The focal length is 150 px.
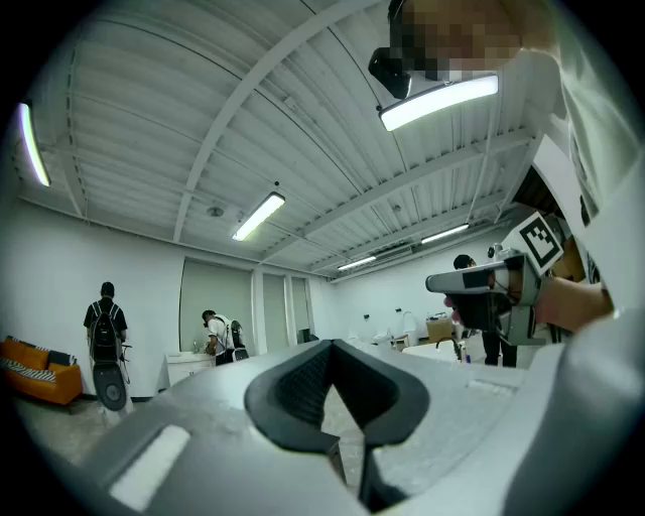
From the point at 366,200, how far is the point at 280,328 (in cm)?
347.6

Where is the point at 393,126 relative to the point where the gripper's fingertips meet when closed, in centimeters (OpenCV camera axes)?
(56.4, -116.7, 85.6)

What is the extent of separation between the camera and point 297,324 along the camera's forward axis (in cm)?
406.6

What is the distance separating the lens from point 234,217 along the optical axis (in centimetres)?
229.7

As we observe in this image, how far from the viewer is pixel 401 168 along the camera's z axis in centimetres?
167.9

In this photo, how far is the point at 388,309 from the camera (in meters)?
4.348

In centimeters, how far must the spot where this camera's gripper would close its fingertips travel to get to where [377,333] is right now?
501.6

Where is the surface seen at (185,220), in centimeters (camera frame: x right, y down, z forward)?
(-246.9, -69.8, 210.2)

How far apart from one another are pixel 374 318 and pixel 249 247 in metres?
4.149

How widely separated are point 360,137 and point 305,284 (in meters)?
4.104

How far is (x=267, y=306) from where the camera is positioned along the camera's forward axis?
137.89 inches

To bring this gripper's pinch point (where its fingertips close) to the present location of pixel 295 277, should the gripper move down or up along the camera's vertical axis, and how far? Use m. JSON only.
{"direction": "down", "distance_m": 0.504}

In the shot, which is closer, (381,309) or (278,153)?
(278,153)

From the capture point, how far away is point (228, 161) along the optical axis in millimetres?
1363

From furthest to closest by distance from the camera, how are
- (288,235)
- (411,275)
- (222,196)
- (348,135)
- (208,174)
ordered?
1. (411,275)
2. (288,235)
3. (222,196)
4. (208,174)
5. (348,135)

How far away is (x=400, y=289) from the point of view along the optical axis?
4.274 meters

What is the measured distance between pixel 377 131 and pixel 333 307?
509.0cm

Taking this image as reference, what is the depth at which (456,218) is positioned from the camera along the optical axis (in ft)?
8.163

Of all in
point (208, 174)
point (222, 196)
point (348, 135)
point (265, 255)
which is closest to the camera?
point (348, 135)

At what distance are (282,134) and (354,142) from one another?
28.89 inches

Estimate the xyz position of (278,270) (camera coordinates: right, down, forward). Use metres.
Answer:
(-1.264, 0.306, 4.038)

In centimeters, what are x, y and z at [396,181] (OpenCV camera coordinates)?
(96.7, -105.1, 181.9)

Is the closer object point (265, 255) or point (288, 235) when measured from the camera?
point (288, 235)

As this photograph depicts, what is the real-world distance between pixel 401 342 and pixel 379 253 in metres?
2.477

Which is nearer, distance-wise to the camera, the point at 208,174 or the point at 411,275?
the point at 208,174

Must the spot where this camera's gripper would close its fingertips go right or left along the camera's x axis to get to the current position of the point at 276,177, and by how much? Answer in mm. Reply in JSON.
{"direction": "left", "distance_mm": 610}

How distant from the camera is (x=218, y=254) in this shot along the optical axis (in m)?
2.901
